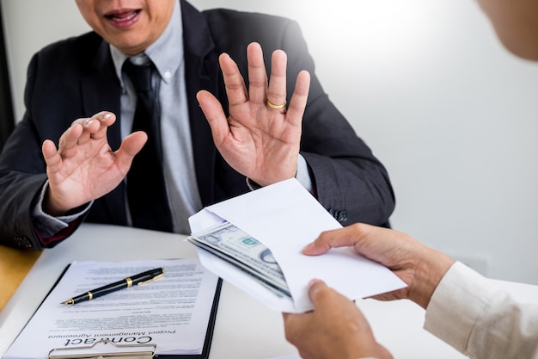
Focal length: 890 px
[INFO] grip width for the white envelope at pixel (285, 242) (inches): 4.3
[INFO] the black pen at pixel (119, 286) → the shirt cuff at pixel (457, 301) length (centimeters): 36.2
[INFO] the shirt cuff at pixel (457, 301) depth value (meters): 0.843
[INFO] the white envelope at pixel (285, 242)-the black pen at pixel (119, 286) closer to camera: white envelope
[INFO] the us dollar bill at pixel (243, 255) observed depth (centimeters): 81.6
